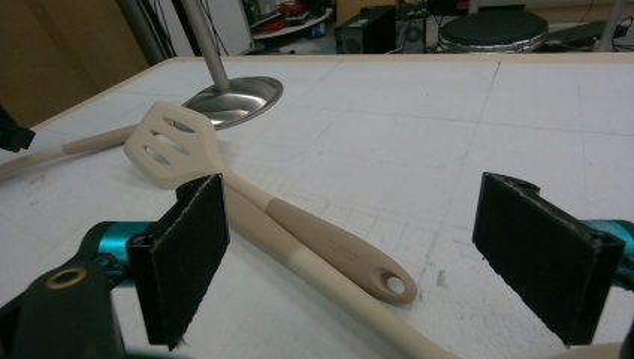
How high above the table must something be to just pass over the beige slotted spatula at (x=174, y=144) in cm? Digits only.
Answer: 4.6
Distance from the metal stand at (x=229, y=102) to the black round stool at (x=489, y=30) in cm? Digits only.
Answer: 96.0
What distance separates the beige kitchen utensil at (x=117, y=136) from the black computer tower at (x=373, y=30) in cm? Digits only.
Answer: 151.9
